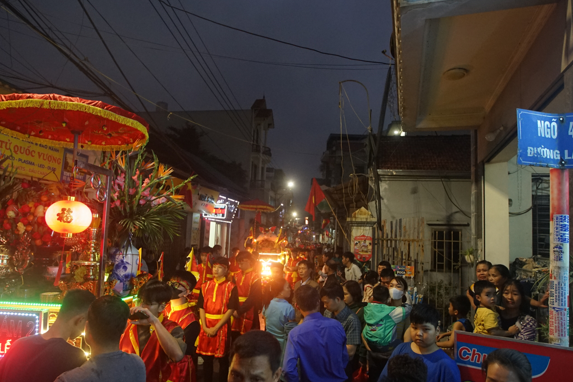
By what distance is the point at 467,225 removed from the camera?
14641mm

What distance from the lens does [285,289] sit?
561cm

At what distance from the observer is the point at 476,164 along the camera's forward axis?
35.3ft

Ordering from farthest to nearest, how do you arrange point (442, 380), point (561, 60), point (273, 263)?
1. point (273, 263)
2. point (561, 60)
3. point (442, 380)

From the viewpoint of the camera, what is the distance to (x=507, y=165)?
32.3ft

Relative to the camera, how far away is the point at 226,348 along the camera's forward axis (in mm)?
5983

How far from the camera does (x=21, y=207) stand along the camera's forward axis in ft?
14.7

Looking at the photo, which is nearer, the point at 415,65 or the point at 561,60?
the point at 561,60

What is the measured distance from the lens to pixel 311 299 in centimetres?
413

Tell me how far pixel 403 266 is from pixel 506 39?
19.3ft

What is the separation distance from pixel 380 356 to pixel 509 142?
5.45 m

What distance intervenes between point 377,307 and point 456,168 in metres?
11.5

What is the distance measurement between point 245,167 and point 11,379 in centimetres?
3232

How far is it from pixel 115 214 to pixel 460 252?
12813mm

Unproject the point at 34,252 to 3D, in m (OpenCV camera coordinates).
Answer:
(-2.92, 0.72, 4.77)

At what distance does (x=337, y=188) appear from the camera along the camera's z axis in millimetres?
19573

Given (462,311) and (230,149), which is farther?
(230,149)

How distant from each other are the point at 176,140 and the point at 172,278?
83.8ft

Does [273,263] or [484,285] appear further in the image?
[273,263]

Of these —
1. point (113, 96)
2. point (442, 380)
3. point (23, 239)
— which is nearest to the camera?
point (442, 380)

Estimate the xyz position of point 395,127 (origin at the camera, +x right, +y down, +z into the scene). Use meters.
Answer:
(5.29, -3.07, 20.42)

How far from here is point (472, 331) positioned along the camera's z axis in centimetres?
484

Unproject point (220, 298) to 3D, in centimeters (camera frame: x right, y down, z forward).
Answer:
(-96, 158, 603)
